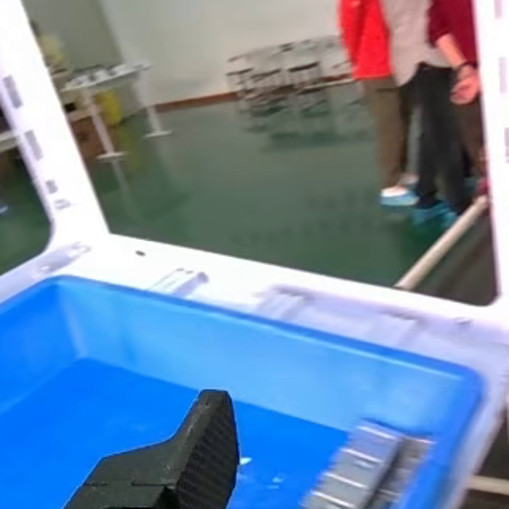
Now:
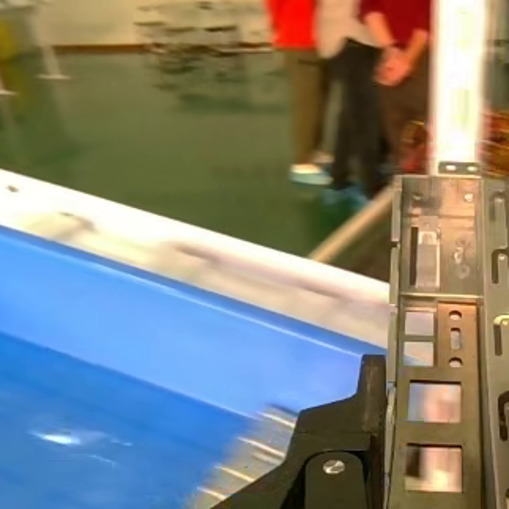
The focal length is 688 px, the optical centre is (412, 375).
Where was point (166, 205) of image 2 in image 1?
[266, 241]
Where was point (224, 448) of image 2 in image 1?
[331, 458]
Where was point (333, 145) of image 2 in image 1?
[417, 166]
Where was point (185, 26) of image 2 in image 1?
[270, 69]
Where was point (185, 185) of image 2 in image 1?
[281, 220]
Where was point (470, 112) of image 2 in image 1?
out of view
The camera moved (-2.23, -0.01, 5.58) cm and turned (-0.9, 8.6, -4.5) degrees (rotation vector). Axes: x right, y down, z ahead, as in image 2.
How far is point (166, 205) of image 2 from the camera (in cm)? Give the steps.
Match in image 1: (266, 241)
Lens distortion: small
Corrected for the turn = (266, 241) rotated by (0.9, -8.6, 4.5) degrees = (165, 208)
Disparity in y = 208 - 205 = 3 px, too small to triangulate
Depth by eye ≈ 363.8 cm
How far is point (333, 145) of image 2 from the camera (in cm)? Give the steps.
Match in image 1: (417, 166)
Lens distortion: small
Corrected for the turn = (417, 166) rotated by (0.9, -8.6, 4.5) degrees = (330, 149)
Disparity in y = 149 - 145 = 4 px, too small to triangulate
Depth by eye ≈ 362.9 cm
